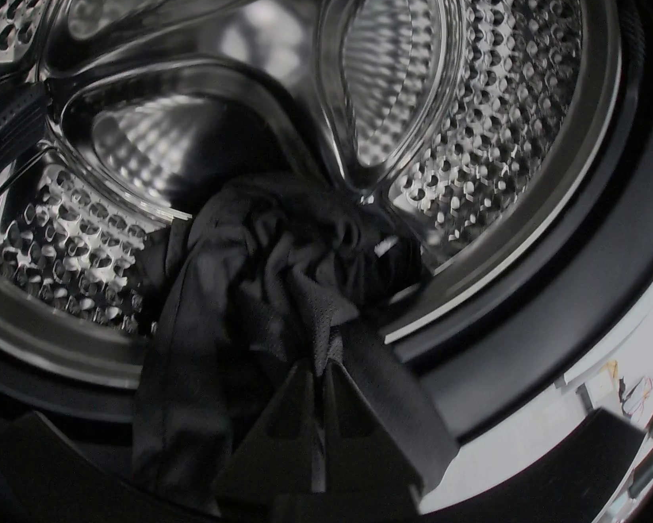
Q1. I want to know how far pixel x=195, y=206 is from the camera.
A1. Looks like 24.1 centimeters.

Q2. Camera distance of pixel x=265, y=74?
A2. Approximately 14.3 centimeters.

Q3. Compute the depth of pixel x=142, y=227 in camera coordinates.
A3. It's 19.6 centimeters away.

